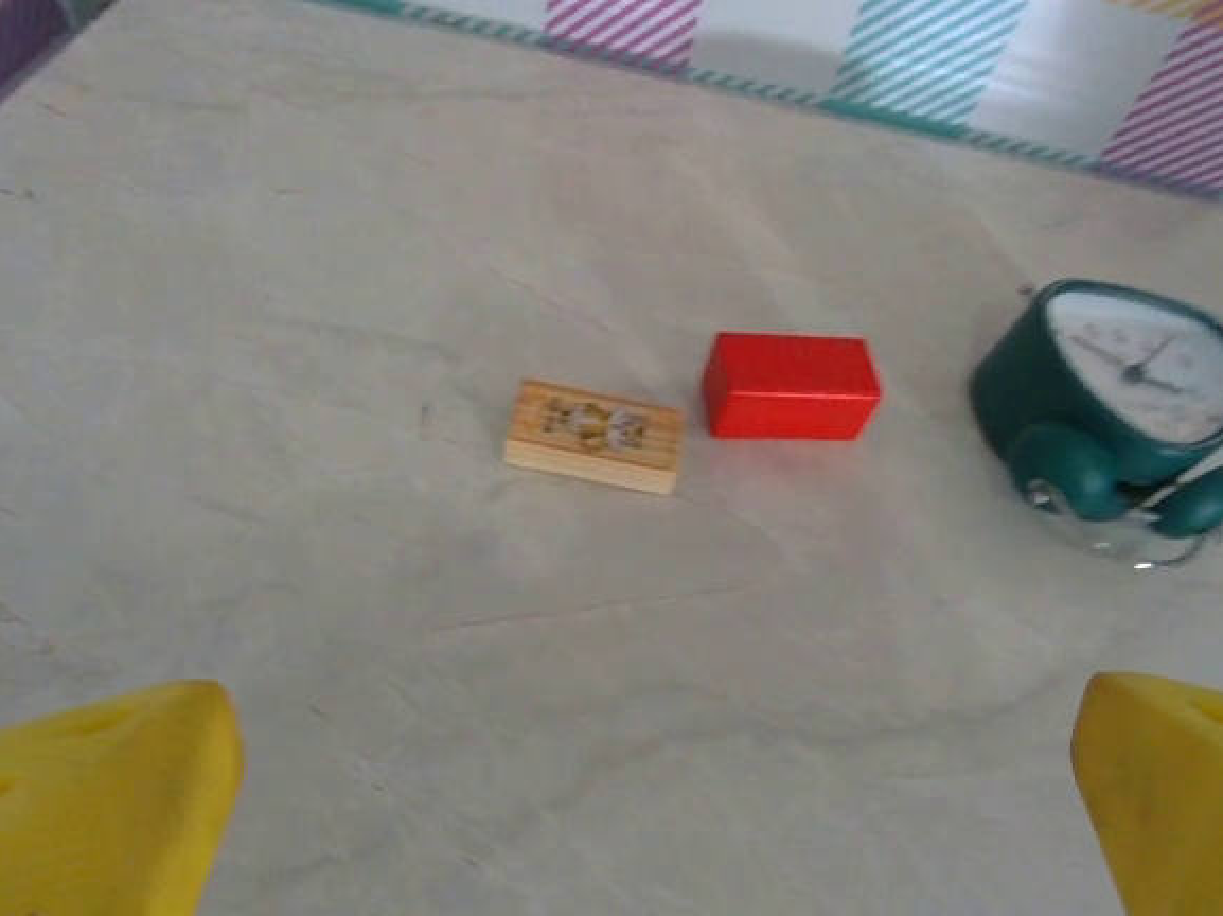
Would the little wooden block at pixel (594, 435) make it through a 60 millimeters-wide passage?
yes
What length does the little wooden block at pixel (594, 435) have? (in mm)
I'd put the little wooden block at pixel (594, 435) at 60 millimeters.
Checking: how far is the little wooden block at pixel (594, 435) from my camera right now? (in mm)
Approximately 290 millimeters.
